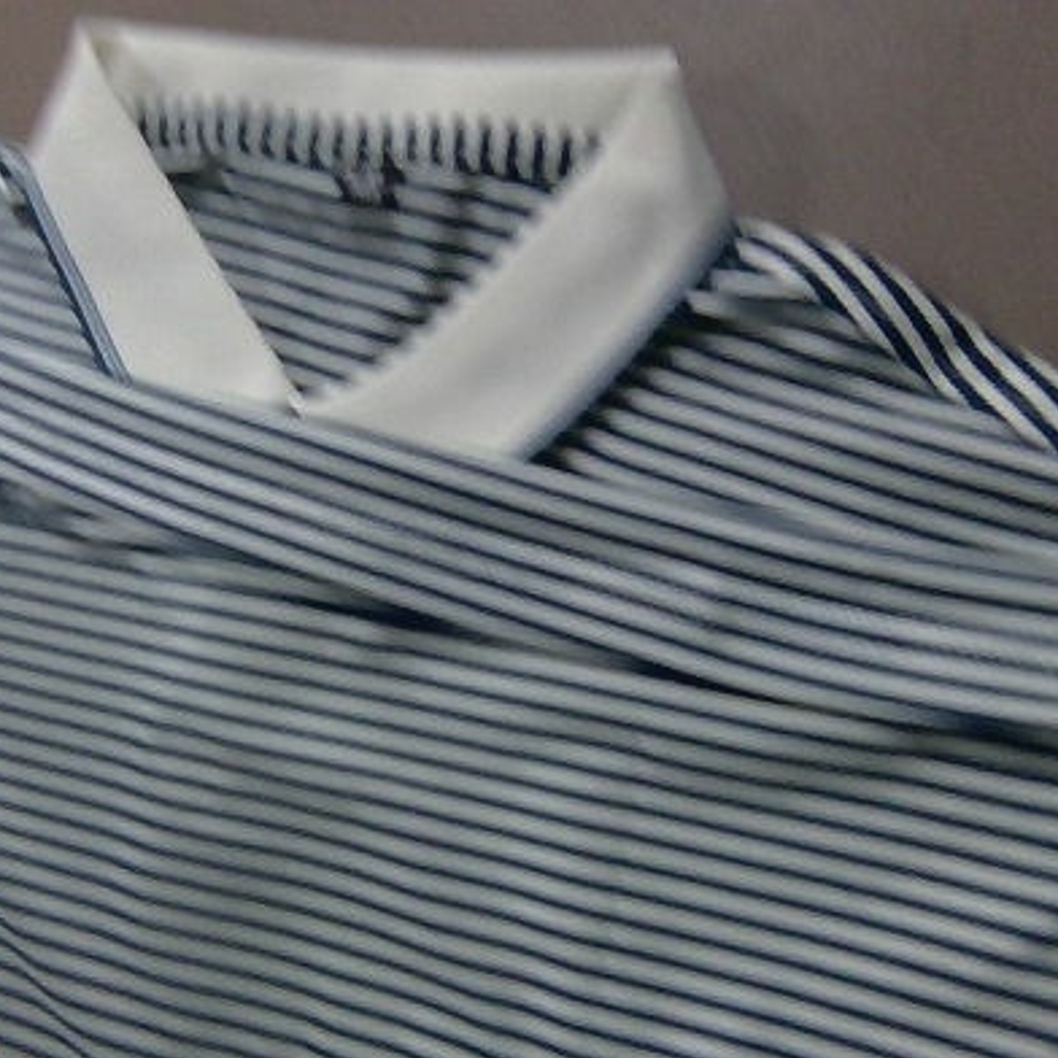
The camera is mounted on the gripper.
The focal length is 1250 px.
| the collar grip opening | 9.8 centimetres |
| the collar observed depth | 30.5 centimetres |
